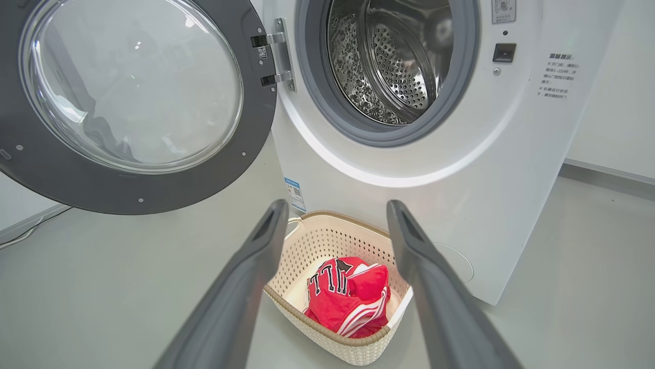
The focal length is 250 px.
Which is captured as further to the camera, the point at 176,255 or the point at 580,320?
the point at 176,255

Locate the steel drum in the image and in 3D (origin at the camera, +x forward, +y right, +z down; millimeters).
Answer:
[394, 61], at (791, 215, -455)

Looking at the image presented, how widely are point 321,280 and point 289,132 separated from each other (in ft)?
1.21

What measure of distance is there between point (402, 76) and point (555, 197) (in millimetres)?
633

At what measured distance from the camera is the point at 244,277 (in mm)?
75

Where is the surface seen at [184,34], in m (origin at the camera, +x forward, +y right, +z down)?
(0.401, -0.234, -0.279)

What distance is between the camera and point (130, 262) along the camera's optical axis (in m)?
0.76

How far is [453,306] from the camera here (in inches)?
2.51

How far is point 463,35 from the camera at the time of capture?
0.32m

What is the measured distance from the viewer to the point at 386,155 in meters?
0.49

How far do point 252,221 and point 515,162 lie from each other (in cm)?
73.3

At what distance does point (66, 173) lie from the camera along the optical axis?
0.37 meters

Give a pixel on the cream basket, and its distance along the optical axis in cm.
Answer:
(312, 241), 62.4 cm

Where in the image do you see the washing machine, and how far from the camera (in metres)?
(434,154), 0.429 metres

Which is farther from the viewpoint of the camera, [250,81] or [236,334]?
[250,81]

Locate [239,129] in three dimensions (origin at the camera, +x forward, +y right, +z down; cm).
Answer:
(51.3, -18.0, -15.4)

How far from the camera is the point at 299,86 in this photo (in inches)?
21.76

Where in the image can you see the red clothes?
(350, 296)

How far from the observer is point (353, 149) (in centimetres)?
52.9
